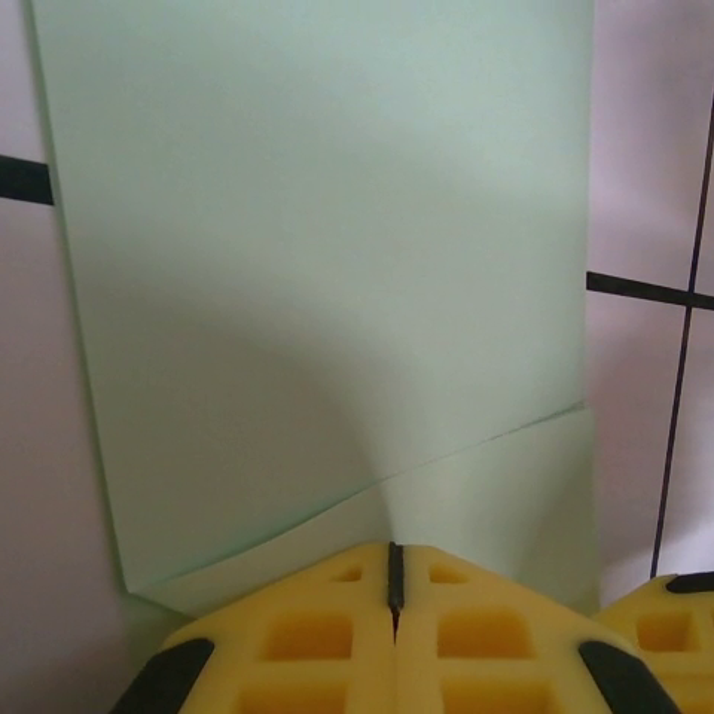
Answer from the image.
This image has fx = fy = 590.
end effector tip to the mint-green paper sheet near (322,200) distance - 5.9 centimeters
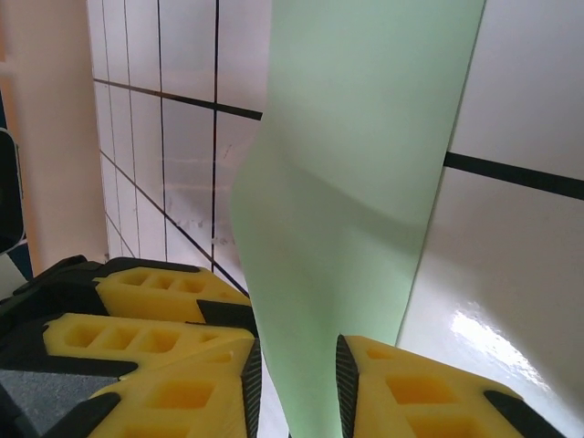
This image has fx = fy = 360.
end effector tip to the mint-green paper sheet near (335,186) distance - 6.7 centimeters
